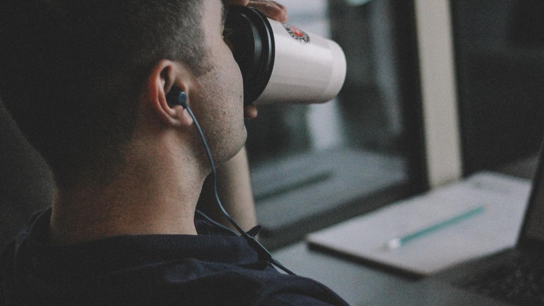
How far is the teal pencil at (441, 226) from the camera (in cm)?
213.7
